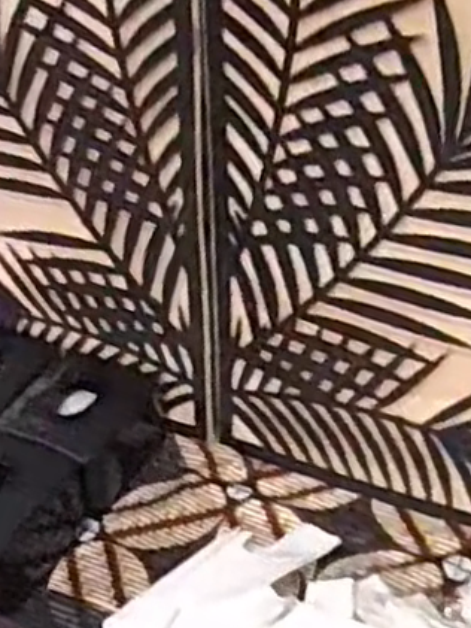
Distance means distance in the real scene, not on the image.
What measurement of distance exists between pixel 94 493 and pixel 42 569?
9.0cm

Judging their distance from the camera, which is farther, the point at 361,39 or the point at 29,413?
the point at 29,413

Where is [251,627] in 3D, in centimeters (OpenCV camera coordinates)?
(1.3, 25.3, 76.9)

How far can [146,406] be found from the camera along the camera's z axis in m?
0.98

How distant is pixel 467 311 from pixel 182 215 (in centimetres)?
26.2

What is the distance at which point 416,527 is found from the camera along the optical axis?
88.8cm

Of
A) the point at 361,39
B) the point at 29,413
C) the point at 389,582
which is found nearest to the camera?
the point at 361,39

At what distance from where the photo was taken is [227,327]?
0.92 metres

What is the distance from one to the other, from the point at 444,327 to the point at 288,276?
0.14 metres

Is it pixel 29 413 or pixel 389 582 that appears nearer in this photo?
pixel 389 582

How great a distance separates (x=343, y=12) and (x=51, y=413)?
1.552 feet

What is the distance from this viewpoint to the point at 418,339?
0.83 metres

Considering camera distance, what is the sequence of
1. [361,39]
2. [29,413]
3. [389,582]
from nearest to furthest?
1. [361,39]
2. [389,582]
3. [29,413]

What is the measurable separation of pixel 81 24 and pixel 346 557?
20.12 inches

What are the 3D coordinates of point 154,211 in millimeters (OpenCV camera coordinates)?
(-74, -92, 881)

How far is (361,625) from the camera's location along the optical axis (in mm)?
763

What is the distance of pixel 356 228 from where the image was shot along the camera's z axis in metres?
0.80

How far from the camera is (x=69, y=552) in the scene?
0.89m

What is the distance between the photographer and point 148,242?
2.967ft

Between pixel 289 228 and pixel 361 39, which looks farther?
pixel 289 228

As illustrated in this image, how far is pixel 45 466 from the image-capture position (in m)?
0.93

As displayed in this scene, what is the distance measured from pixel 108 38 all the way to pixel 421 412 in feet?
1.37

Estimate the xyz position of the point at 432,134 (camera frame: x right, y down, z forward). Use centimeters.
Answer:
(14.6, -13.1, 73.1)
